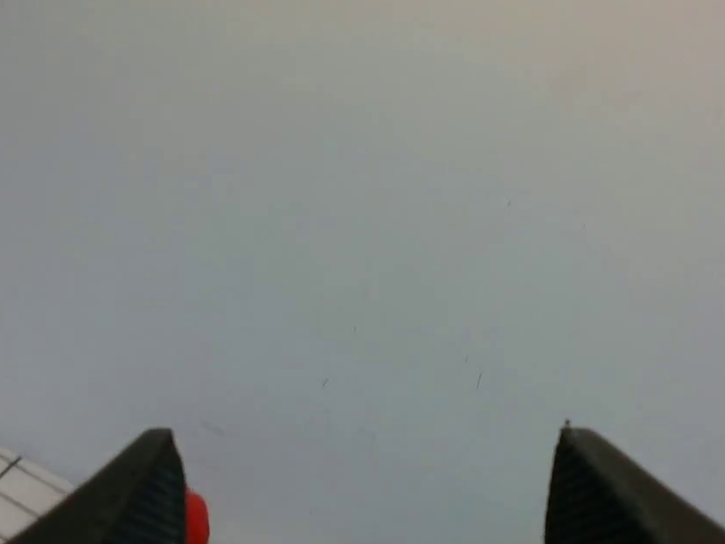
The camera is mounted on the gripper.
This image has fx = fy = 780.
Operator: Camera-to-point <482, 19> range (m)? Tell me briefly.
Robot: Its depth is about 0.489 metres.
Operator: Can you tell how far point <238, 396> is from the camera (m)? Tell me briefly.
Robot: 0.529 metres or so.
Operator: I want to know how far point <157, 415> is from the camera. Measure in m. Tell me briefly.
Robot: Point <157, 415> sits about 0.528 metres away.
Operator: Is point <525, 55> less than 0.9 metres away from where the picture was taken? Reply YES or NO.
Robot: YES
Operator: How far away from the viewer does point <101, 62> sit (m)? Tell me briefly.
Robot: Estimated at 0.479 metres.
